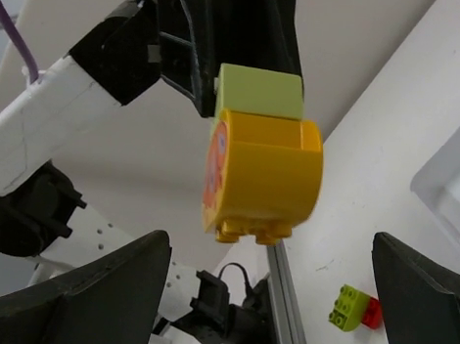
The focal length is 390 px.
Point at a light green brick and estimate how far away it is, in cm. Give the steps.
Pixel: (350, 305)
Endpoints: (341, 328), (357, 291)
Span in pixels = √((357 - 341)² + (328 - 291)²) = 40 px
True span ≈ 4.4 cm
Depth = focal length × true span / span in pixels = 390 × 4.4 / 40 = 42.9 cm
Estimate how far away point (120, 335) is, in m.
0.105
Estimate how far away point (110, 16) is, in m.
0.279
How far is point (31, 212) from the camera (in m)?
0.402
